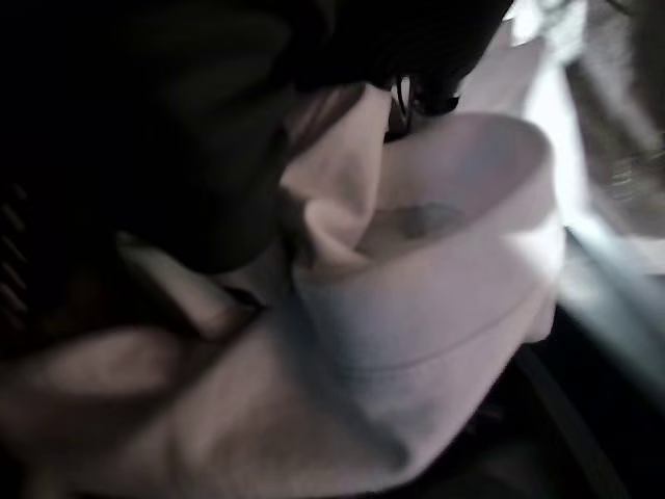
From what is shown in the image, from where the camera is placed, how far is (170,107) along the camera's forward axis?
62mm

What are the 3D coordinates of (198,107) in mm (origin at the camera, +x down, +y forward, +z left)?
(-30, 63, 22)

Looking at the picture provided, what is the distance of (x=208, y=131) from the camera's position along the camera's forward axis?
0.067 m

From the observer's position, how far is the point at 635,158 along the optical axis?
0.417 meters

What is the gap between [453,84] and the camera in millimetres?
87

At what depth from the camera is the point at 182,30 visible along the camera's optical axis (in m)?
0.066

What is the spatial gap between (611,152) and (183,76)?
559 mm

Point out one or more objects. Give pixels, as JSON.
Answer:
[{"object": "white cloth", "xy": [416, 301]}]

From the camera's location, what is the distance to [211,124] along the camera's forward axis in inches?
2.61

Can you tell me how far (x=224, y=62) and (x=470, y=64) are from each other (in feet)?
0.187

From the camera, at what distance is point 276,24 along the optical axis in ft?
0.199

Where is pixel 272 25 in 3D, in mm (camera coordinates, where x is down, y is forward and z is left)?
(-44, 61, 8)

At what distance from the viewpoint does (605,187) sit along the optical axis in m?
0.439

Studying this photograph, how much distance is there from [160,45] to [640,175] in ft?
1.893

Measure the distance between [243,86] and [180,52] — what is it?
0.040ft
